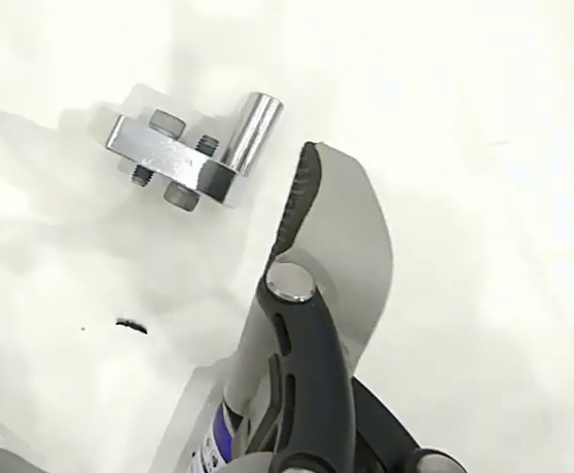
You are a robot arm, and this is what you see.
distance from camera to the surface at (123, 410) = 0.192 m
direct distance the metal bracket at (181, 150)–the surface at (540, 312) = 0.146 m
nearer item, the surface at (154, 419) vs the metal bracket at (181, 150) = The metal bracket at (181, 150)
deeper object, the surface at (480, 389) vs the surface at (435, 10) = The surface at (480, 389)
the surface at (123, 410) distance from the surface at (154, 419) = 0.013 m
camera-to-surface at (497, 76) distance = 0.162 m
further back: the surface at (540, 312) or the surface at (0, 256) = The surface at (540, 312)
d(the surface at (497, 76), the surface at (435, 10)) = 0.029 m
